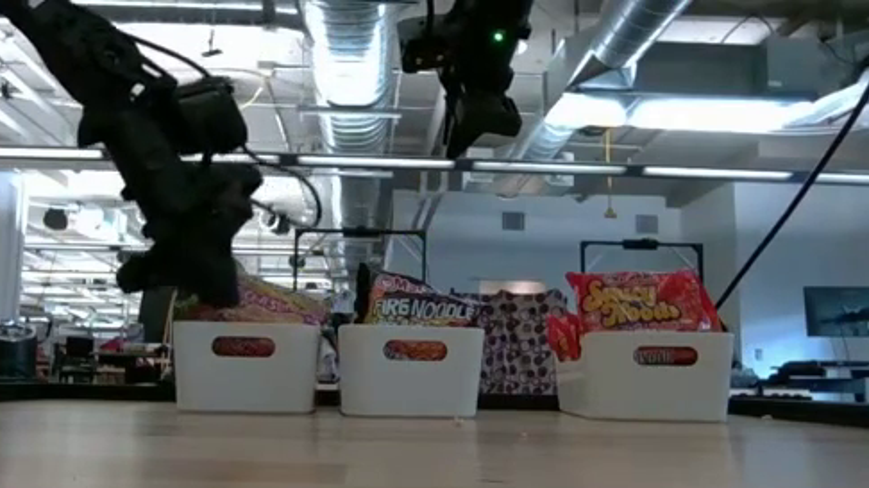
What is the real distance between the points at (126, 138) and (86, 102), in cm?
6.3
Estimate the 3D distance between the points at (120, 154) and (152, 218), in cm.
6.6
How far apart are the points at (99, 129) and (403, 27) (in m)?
0.295
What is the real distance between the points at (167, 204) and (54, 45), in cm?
16.5
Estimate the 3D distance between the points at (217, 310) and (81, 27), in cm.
27.0
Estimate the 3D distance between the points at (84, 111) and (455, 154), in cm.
35.9
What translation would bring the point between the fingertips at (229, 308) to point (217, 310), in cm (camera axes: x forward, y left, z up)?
0.0, 1.2, -0.2
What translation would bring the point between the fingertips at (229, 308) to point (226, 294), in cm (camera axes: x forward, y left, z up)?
-1.4, 0.0, 1.3
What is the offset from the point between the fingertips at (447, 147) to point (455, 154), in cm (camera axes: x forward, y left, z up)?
-1.6, -0.6, -1.2
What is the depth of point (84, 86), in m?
0.526
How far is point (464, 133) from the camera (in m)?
0.514
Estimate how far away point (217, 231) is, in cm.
53.2
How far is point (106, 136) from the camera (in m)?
0.533
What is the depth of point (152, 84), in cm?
53.2
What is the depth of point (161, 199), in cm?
52.3
